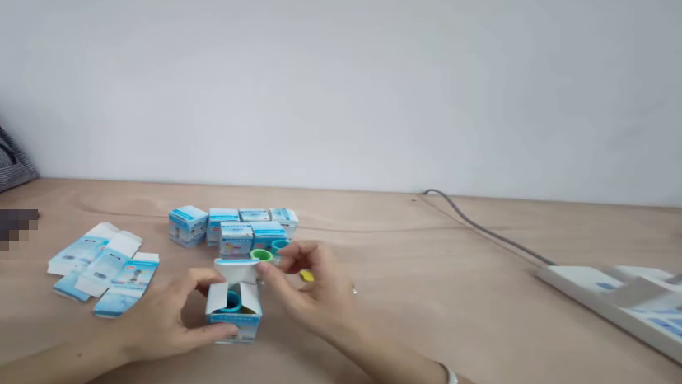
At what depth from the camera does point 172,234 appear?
1.157ft

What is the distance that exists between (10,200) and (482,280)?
83.3 centimetres

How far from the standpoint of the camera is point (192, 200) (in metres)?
0.512

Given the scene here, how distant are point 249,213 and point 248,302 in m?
0.199

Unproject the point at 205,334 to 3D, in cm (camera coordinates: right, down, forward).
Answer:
(-10.8, 16.9, 20.3)

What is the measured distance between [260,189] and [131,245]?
1.367 ft

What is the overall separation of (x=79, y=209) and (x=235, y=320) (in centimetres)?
43.8

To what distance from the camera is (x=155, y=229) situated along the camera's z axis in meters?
0.392

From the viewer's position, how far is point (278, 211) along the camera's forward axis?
42.3 cm

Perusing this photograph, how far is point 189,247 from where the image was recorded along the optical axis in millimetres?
360

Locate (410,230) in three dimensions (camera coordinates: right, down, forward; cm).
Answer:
(11.9, 9.8, 61.1)

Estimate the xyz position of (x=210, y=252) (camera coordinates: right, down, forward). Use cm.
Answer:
(-18.4, 12.3, 36.8)

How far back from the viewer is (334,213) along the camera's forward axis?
0.612m

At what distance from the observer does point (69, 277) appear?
8.23 inches

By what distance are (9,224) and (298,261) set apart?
51.4cm

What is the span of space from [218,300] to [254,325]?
0.155 ft

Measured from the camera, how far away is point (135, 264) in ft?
0.949

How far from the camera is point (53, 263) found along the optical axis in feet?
0.719
